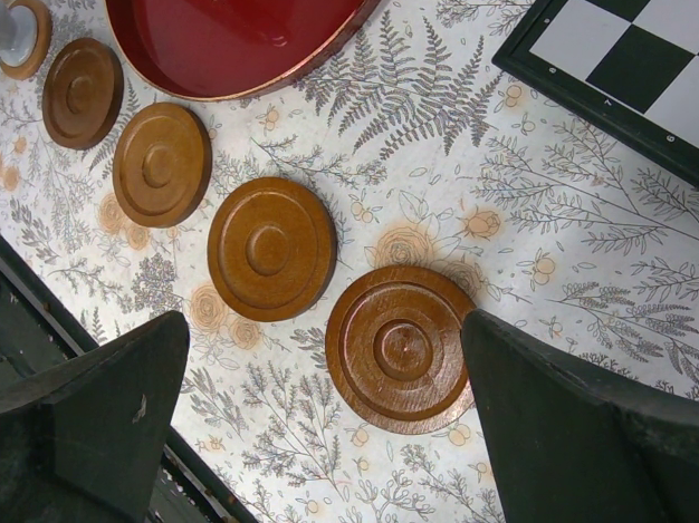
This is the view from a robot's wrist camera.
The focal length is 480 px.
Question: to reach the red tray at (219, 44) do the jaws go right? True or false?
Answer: False

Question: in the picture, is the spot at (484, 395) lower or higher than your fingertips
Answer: Lower

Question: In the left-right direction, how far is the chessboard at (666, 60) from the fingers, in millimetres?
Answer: 174 right

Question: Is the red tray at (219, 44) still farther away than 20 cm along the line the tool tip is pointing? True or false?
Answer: True

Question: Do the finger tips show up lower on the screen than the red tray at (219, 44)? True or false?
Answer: True

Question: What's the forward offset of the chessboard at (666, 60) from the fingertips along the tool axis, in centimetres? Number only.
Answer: 15.4

